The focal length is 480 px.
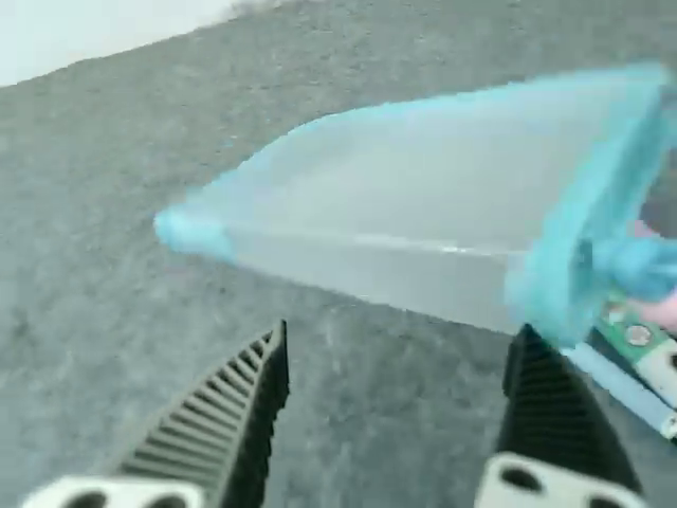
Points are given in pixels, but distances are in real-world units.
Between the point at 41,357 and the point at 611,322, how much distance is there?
261mm

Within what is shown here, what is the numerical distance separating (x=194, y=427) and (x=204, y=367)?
140 millimetres

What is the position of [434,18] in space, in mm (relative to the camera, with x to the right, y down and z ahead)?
(63, -153, 310)

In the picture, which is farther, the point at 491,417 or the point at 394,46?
the point at 394,46

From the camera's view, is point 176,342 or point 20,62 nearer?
point 176,342

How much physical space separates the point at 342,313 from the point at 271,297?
3.7 cm

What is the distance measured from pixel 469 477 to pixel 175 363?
138 millimetres

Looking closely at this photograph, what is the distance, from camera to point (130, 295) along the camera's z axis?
0.809 feet

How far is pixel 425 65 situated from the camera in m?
0.292

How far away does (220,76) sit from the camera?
12.44 inches

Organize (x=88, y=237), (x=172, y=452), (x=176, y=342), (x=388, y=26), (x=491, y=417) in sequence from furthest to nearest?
(x=388, y=26) → (x=88, y=237) → (x=176, y=342) → (x=491, y=417) → (x=172, y=452)

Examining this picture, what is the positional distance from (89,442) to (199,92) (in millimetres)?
215

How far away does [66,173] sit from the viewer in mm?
296

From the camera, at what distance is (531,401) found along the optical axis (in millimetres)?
92

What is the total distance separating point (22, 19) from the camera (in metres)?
0.323

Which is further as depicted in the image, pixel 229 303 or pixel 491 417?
pixel 229 303

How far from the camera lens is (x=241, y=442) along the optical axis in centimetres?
8.6

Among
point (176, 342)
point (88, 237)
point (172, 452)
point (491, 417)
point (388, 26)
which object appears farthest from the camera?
point (388, 26)

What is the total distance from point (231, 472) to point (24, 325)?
8.72 inches

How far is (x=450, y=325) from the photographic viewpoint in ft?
0.705

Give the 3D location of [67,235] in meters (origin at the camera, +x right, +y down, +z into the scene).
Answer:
(-0.152, -0.012, 0.272)

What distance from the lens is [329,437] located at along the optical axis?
7.91 inches

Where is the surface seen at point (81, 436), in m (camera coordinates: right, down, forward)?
(-0.114, 0.081, 0.216)
